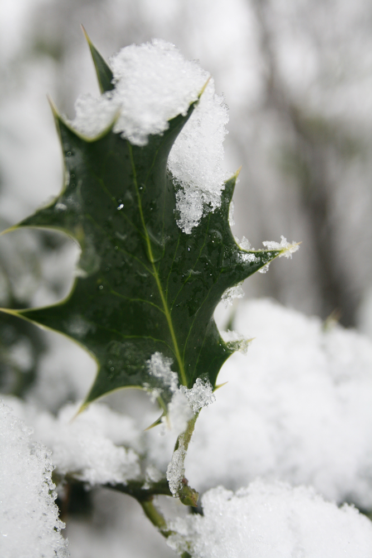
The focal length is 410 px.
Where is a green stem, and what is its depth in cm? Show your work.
Pixel: (179, 467)
Endpoints: (181, 501), (194, 414)
Size in pixels = √((194 − 181)² + (501 − 414)²) = 88 px
Physical size ≈ 1.4 cm
Distance = focal length × physical size / size in pixels = 410 × 1.4 / 88 = 6.5 cm
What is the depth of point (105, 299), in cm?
5.6
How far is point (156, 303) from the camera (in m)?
0.06
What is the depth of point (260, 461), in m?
0.09
